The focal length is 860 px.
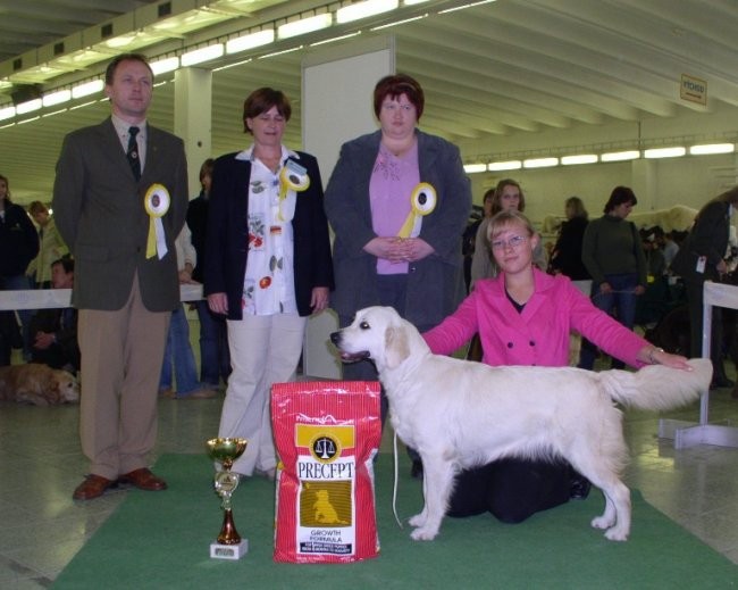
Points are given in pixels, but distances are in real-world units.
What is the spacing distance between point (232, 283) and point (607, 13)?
7738 millimetres

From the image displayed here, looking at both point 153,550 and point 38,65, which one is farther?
point 38,65

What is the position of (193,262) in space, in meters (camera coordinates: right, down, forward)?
(-1.30, -0.24, 6.39)

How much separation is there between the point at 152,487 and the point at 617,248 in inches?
185

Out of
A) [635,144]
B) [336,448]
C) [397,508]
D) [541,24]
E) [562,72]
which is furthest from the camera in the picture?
[635,144]

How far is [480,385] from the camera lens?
292cm

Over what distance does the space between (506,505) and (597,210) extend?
17.4 meters

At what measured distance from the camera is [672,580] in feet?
8.54

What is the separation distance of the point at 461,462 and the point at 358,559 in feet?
1.67

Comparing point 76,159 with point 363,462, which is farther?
point 76,159

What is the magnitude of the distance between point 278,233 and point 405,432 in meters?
1.11

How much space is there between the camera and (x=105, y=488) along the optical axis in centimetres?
361

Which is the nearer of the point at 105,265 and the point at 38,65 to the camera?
the point at 105,265

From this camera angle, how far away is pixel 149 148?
3.62 meters

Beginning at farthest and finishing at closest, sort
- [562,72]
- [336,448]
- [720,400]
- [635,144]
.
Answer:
[635,144], [562,72], [720,400], [336,448]

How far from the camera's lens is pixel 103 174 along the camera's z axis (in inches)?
138

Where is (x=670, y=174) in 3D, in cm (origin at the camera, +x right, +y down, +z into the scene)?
(640, -256, 1827)

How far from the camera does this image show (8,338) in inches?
302

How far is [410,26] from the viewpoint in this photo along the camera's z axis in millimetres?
10609

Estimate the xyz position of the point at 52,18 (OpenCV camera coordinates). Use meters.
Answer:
(-3.93, -3.43, 10.68)

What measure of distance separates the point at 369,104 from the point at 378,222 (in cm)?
269

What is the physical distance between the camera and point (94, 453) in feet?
11.8

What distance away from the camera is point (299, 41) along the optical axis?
9570 millimetres
